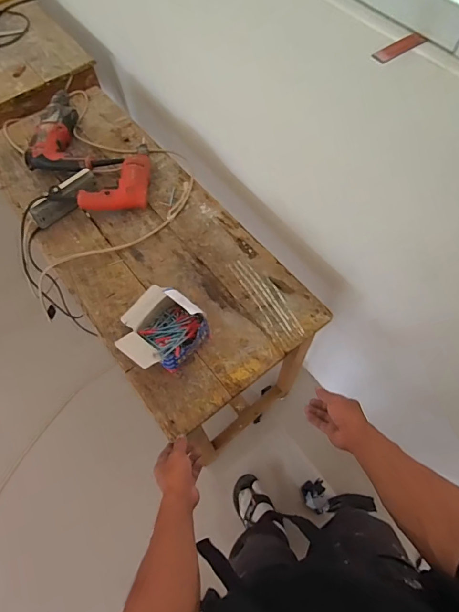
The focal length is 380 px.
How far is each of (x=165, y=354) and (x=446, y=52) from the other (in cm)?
61.4

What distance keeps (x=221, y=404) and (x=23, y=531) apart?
96.0 cm

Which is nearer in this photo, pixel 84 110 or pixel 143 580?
pixel 143 580

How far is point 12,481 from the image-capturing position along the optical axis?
1.256 meters

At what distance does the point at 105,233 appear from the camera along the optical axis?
0.964 metres

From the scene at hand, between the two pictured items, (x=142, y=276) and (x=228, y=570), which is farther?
(x=142, y=276)

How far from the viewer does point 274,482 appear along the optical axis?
6.792 feet

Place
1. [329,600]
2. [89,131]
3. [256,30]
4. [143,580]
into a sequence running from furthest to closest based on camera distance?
[89,131] > [256,30] > [143,580] > [329,600]

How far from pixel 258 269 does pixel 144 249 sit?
0.288 metres

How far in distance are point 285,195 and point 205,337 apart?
1.417 ft

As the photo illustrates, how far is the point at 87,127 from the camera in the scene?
115.3cm

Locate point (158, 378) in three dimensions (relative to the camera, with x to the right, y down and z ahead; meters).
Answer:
(-0.149, 0.151, 0.783)

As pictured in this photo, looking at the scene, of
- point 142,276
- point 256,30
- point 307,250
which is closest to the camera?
point 256,30

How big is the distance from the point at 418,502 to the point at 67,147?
1166 mm

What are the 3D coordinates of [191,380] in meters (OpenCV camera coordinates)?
(-0.080, 0.155, 0.779)

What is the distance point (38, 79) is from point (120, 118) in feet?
1.112

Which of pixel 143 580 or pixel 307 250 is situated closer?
pixel 143 580

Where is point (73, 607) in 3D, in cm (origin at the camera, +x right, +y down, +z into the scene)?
(-49.6, 95.6, 119.2)

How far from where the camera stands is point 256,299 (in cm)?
86.5

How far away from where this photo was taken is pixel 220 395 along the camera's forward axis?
30.07 inches

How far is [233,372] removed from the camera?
30.86 inches

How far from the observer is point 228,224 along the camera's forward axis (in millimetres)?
965

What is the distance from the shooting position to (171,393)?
30.31 inches
